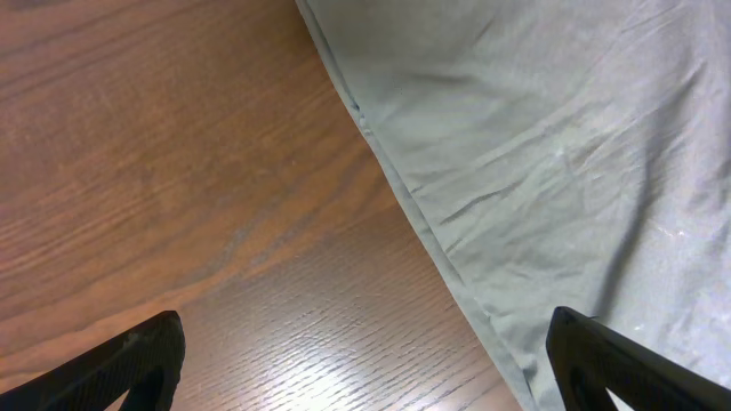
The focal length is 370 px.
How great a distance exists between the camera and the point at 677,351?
0.275m

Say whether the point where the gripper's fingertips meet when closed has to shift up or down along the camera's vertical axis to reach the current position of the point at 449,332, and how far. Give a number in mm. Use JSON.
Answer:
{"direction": "down", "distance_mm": 61}

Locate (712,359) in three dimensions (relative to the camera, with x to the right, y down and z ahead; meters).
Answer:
(0.262, 0.116, 0.276)

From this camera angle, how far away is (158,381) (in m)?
0.088

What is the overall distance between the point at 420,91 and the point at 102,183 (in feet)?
0.785

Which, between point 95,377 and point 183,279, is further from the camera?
point 183,279

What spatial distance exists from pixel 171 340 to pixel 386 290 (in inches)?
7.65

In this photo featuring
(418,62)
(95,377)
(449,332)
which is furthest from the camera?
(449,332)

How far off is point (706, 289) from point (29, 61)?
526 millimetres

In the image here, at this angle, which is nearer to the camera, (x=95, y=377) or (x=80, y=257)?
(x=95, y=377)

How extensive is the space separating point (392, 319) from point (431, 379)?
54mm

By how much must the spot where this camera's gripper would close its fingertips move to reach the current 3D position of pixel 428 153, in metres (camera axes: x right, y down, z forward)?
(0.047, -0.070, 0.166)

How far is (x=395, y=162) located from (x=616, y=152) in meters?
0.163

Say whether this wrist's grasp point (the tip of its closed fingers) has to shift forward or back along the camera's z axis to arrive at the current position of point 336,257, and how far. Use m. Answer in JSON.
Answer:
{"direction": "forward", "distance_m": 0.178}

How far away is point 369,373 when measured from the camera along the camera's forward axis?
0.274m

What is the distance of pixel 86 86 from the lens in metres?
0.267

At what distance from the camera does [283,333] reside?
0.273m

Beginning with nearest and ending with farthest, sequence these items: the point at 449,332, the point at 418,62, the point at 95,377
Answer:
the point at 95,377 < the point at 418,62 < the point at 449,332

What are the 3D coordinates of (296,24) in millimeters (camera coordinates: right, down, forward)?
(-48, -131, 270)

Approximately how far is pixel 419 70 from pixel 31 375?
1.169ft

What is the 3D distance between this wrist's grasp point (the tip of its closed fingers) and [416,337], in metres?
0.195

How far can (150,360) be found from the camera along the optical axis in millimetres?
84

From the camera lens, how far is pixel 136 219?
27.0 centimetres

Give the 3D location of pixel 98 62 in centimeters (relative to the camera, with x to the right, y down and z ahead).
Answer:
(-19.2, -10.3, 26.7)

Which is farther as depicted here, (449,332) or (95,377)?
(449,332)

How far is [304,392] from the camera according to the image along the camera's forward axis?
0.897 feet

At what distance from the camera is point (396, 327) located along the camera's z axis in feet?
0.901
